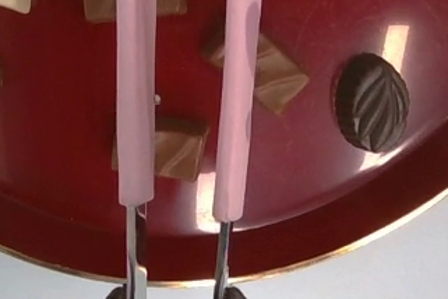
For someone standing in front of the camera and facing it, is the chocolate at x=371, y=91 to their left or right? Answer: Left
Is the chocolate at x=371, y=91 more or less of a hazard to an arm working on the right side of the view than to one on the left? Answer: More
